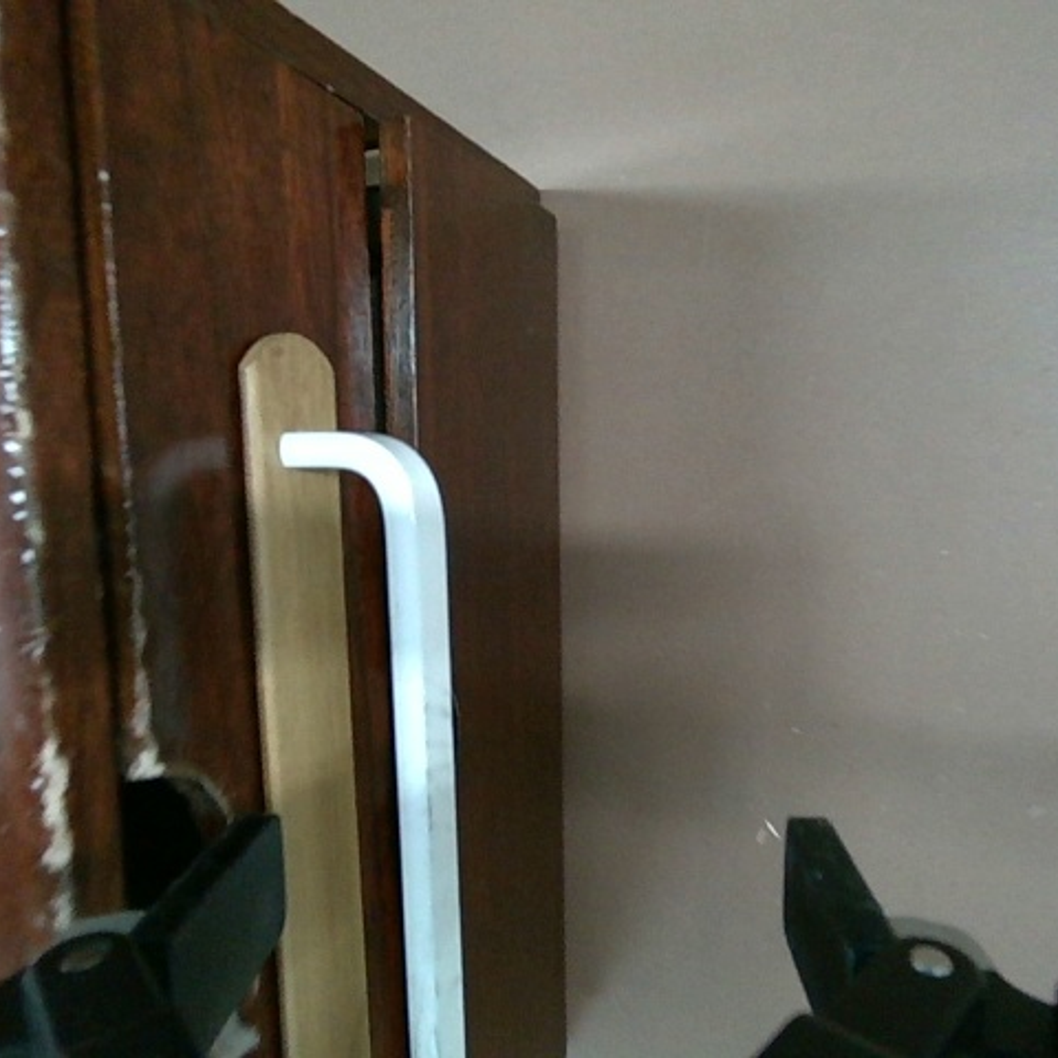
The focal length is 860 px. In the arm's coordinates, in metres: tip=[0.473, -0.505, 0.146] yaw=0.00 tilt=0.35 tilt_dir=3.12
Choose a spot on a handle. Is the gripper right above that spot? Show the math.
Handle: pixel (395, 472)
Going straight down, the gripper lands at: (708, 668)
Offset right in the image ≈ -0.030 m
Offset up in the image ≈ 0.075 m
Image right, in the arm's axes = (cos(yaw), sin(yaw)) = (cos(0.00), sin(0.00)) = (1.000, 0.000)
Image up, in the arm's axes = (-sin(yaw), cos(yaw)) = (0.000, 1.000)
Move = offset right × image right + offset up × image up = -0.030 × (1.000, 0.000) + 0.075 × (0.000, 1.000) = (-0.030, 0.075) m
New position = tip + move = (0.473, -0.505) + (-0.030, 0.075) = (0.443, -0.430) m
Length of the move = √((-0.030)² + 0.075²) = 0.081 m
Lined up (within 0.02 m)? 0.081 ≥ 0.02, so no
